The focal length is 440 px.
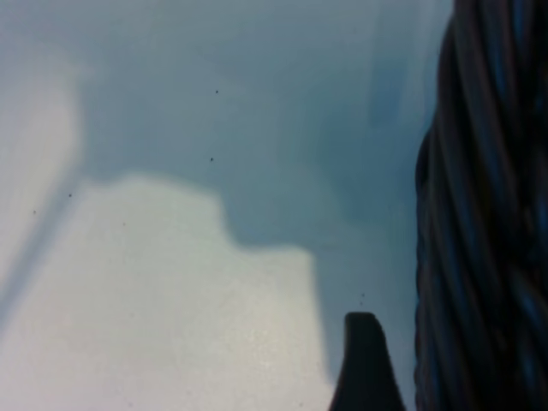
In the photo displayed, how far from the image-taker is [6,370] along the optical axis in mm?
137
